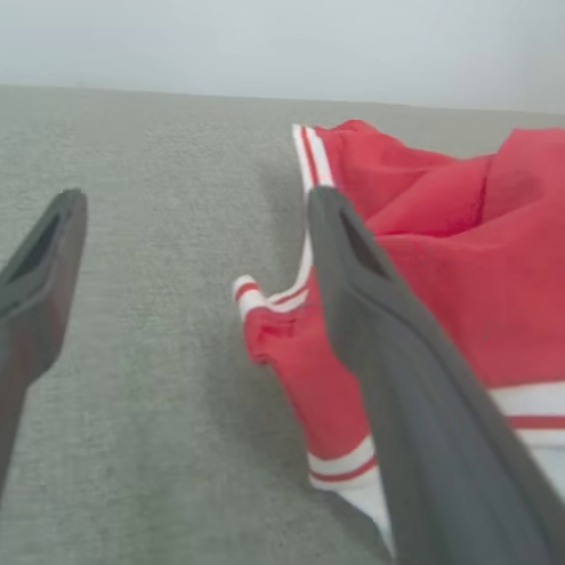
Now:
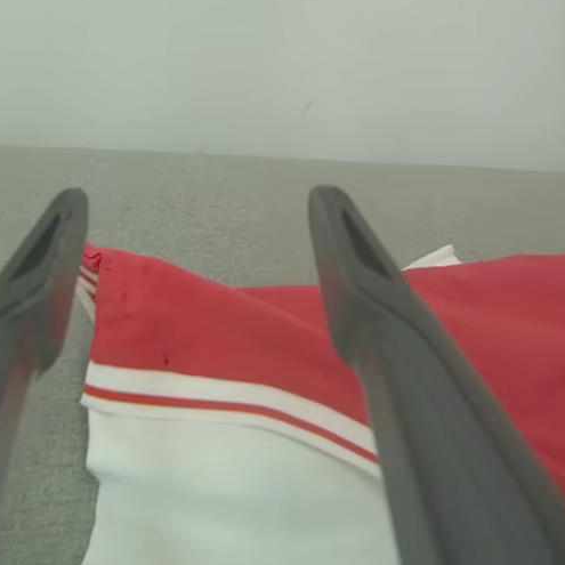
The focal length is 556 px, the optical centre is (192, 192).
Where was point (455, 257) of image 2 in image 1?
hidden
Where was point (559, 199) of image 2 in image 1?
[440, 137]
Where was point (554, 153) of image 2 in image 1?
[446, 87]
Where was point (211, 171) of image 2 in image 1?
[56, 108]
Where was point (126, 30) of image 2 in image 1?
out of view
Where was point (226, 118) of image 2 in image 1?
[99, 46]
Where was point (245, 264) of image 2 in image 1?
hidden
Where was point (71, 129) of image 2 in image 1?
out of view
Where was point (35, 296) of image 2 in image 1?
on the gripper
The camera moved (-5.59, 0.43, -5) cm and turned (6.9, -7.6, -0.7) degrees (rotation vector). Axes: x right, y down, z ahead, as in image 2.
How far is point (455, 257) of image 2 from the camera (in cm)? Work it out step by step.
Match in image 1: hidden, so can't triangulate
Depth ≈ 35.3 cm
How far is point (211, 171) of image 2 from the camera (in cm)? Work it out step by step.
Match in image 1: (56, 108)
Lens distortion: small
Corrected for the turn = (56, 108) rotated by (-6.9, 7.6, 0.7) degrees = (134, 176)
Parallax in x = 134 − 211 = -77 px
Pixels from centre = 134 − 192 = -58 px
Depth = (focal length × move right − pixels from centre × move ahead) / parallax = (556 × (-5.59) − (-58) × (-5)) / (-77) = (-3108.04 − 290) / (-77) = -3398.04 / (-77) = 44.1 cm
